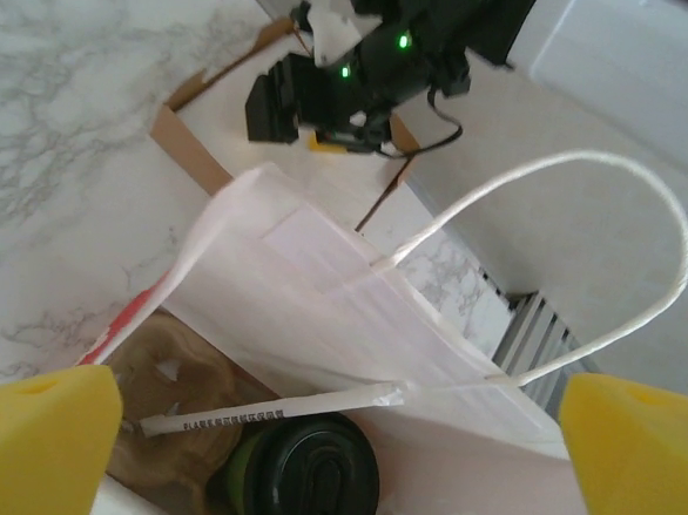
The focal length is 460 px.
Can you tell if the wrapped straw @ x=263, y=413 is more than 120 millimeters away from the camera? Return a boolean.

true

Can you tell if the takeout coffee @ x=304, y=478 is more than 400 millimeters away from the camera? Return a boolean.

false

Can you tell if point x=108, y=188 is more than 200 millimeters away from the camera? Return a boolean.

true

